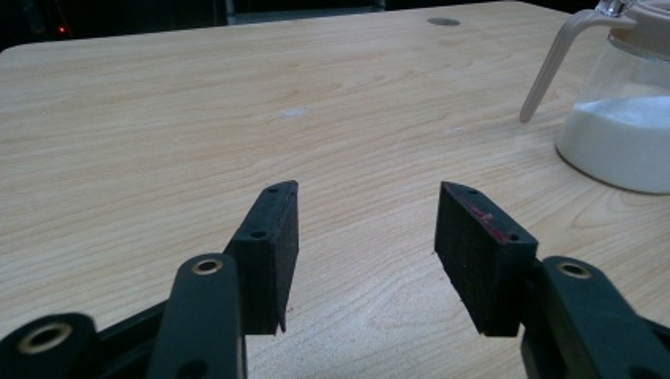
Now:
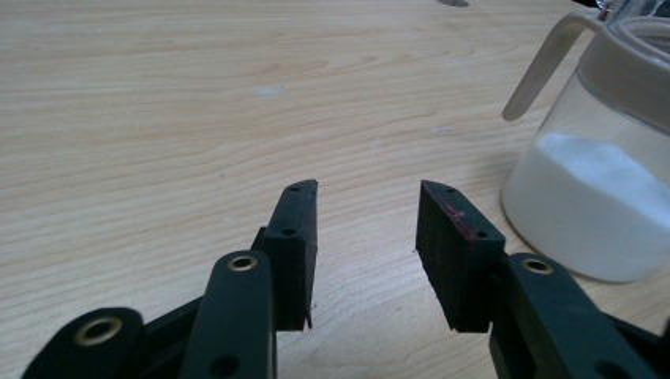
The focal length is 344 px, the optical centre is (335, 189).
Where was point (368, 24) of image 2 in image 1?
[372, 48]
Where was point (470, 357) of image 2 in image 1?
hidden
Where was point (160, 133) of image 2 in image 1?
[206, 155]
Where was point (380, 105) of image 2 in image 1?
[394, 115]
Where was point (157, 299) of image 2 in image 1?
hidden
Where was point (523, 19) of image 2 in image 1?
[513, 30]
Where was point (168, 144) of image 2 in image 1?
[215, 163]
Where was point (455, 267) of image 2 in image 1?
on the gripper
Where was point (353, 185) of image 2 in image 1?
[383, 182]
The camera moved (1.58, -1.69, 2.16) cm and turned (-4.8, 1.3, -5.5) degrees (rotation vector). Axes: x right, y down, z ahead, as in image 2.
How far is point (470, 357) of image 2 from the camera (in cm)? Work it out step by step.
Same point in image 1: hidden, so can't triangulate
Estimated depth ≈ 12.8 cm
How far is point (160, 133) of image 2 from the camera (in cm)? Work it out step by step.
Same point in image 1: (206, 155)
Lens distortion: small
Corrected for the turn = (206, 155) rotated by (4.8, -1.3, 5.5) degrees = (201, 112)
Disparity in x = 201 − 160 = 41 px
Pixels from centre = 201 − 335 = -134 px
Depth = (focal length × move right − pixels from centre × move ahead) / disparity = (344 × 1.58 − (-134) × 2.16) / 41 = (543.52 − (-289.44)) / 41 = 832.96 / 41 = 20.3 cm
